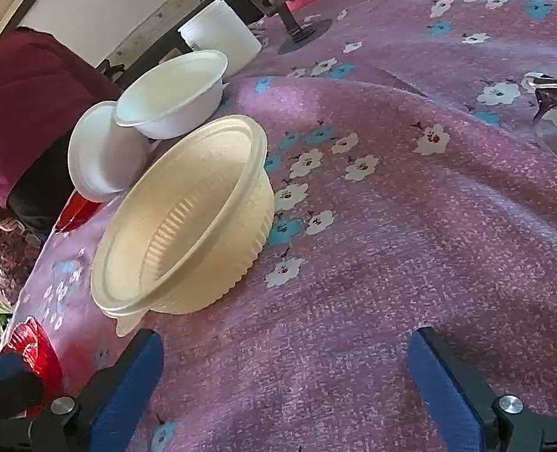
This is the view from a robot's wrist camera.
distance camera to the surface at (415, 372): 4 inches.
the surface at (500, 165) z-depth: 5 inches.
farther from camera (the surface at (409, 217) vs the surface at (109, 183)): The surface at (109, 183).
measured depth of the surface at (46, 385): 8 inches.
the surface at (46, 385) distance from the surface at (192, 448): 6 inches.
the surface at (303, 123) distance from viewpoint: 10 inches.
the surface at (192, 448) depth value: 5 inches.
